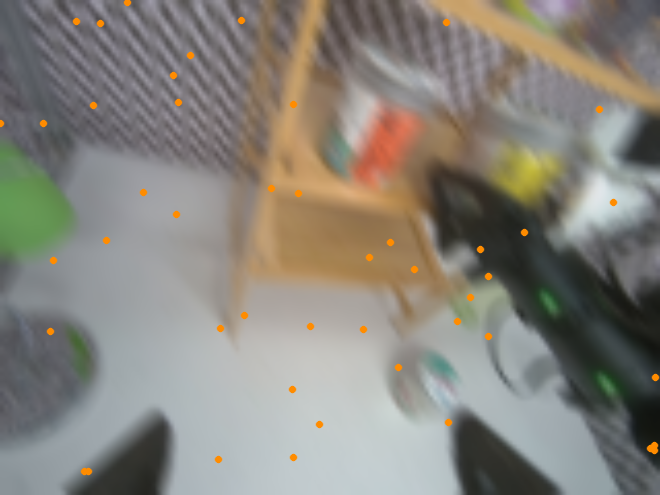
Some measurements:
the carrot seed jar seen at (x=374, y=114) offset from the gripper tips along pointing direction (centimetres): 18.8
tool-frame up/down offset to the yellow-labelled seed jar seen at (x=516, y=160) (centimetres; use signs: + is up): +4.9
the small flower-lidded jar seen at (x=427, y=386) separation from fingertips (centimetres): 42.3
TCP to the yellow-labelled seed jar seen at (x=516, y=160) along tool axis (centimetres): 18.6
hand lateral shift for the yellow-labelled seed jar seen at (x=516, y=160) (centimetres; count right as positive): +18.0
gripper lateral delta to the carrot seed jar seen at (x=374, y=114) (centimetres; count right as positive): +6.0
